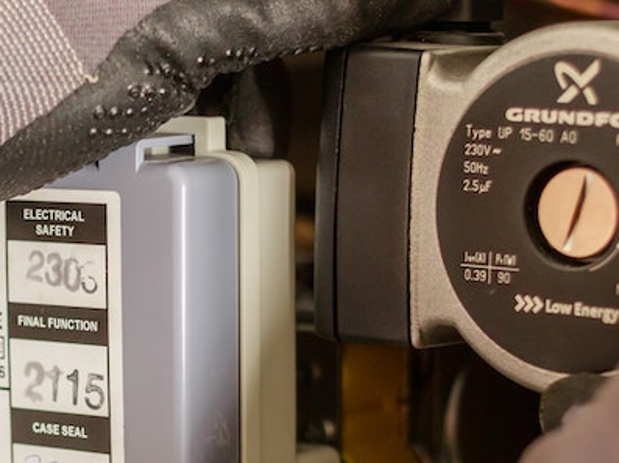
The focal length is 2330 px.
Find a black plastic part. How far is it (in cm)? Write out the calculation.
Pixel: (367, 195)
Endpoints: (360, 342), (373, 45)
Size in the image = √((373 − 360)² + (342 − 45)²) = 297 px
Real size ≈ 8.3 cm
Depth = focal length × real size / size in the image = 2330 × 8.3 / 297 = 65.1 cm
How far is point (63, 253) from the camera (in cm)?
66.8
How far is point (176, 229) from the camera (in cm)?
64.9
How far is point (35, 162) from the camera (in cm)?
63.4
